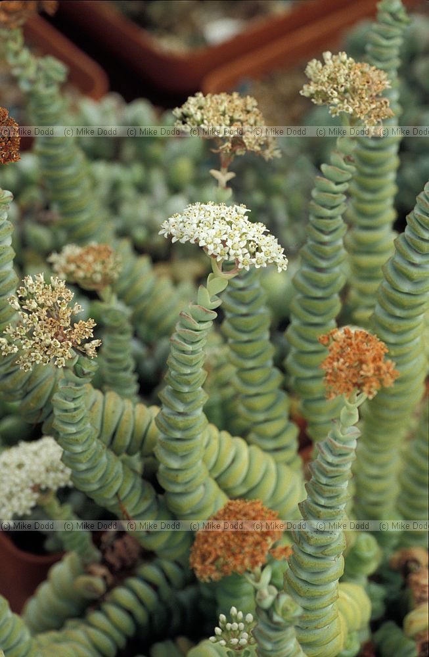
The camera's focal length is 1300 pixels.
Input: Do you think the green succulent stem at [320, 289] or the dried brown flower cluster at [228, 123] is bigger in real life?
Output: The green succulent stem
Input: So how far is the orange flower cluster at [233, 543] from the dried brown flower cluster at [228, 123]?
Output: 137 mm
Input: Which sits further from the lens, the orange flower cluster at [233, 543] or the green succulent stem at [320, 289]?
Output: The green succulent stem
